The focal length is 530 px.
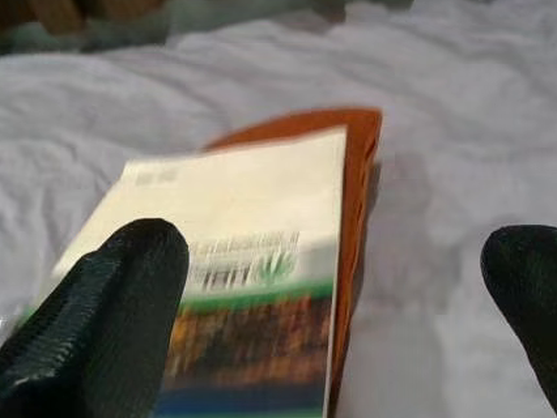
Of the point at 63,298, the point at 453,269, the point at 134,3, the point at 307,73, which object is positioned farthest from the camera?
the point at 134,3

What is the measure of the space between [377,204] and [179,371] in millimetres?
323

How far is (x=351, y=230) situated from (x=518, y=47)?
535 millimetres

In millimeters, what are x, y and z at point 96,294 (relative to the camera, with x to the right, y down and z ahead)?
(-24, 11, 72)

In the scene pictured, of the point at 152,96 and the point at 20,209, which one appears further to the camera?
the point at 152,96

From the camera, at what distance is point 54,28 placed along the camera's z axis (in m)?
1.036

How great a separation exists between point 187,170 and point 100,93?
0.566 meters

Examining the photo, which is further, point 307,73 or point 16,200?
point 307,73

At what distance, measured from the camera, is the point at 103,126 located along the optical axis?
849mm

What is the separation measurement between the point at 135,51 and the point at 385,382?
90.4cm

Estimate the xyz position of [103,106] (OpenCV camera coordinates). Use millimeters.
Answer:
(-290, -171, 901)

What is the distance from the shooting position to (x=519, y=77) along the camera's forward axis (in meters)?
0.672

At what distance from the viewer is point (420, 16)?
34.85 inches

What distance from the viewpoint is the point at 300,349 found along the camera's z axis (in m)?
0.259

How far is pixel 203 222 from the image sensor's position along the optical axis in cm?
38.1

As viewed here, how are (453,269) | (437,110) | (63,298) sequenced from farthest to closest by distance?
(437,110), (453,269), (63,298)

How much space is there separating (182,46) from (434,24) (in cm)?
47.0

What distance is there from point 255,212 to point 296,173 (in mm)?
51

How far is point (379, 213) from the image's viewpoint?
53.0cm

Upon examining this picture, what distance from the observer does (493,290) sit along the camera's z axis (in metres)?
0.103

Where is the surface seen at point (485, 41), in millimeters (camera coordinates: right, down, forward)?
(310, -251, 774)

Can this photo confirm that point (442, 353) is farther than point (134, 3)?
No

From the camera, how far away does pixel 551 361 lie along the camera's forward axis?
8.2 cm
